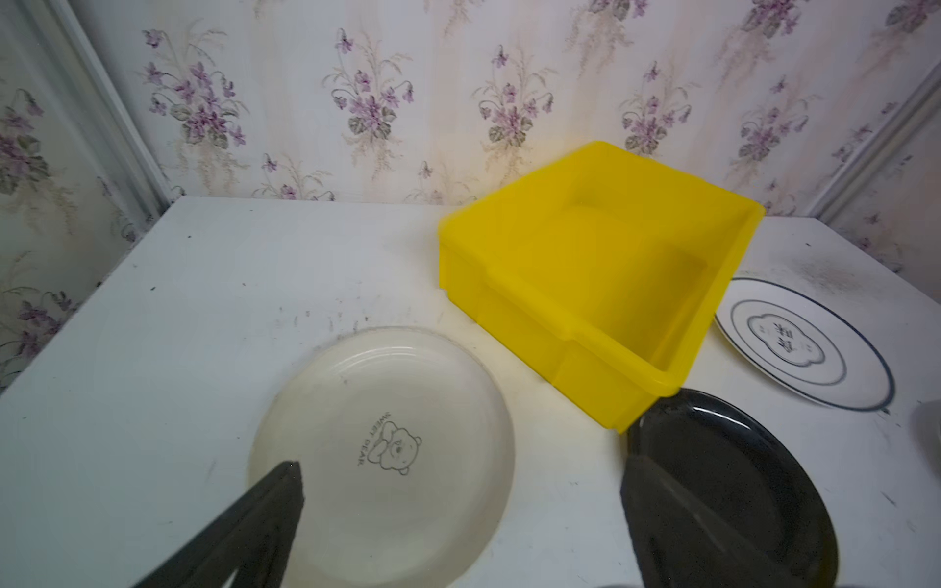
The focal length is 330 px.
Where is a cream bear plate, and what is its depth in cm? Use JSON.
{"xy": [387, 448], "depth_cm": 27.3}
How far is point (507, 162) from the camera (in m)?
0.55
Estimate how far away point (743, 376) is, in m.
0.36
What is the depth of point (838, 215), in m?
0.65
